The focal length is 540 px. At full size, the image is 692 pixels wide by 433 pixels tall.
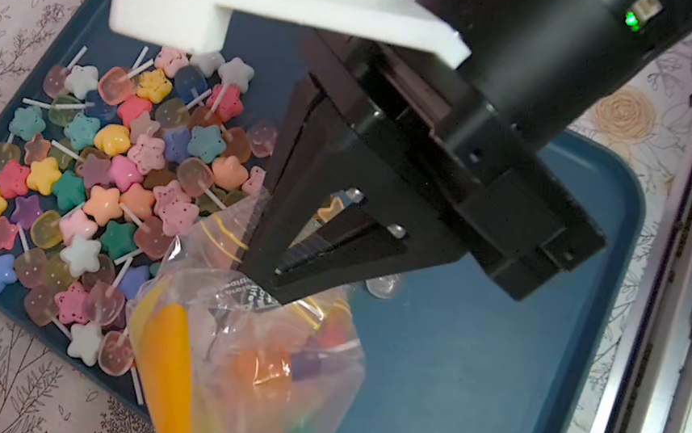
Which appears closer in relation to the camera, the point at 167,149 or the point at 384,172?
the point at 384,172

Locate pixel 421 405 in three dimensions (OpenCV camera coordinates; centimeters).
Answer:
(3.7, 9.7, 32.4)

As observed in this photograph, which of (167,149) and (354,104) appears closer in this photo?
(354,104)

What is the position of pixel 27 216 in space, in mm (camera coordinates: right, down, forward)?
(-202, 1, 308)

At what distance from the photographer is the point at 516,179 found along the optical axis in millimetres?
147

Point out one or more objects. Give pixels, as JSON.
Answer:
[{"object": "bag", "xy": [255, 364]}]

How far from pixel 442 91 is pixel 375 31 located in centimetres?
2.2

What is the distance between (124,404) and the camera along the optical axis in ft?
0.955

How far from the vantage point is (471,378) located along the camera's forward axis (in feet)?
1.091

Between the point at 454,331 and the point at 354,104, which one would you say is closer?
the point at 354,104

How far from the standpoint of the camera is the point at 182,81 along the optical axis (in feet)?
1.132

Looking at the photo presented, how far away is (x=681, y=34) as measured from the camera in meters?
0.161

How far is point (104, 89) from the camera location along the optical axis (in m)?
0.330

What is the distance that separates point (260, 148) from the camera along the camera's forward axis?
345 millimetres

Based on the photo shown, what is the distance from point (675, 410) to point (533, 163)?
0.868 feet

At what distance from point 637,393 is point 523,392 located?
63mm

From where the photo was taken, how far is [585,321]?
1.156ft

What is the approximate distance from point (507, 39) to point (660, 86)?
0.304m
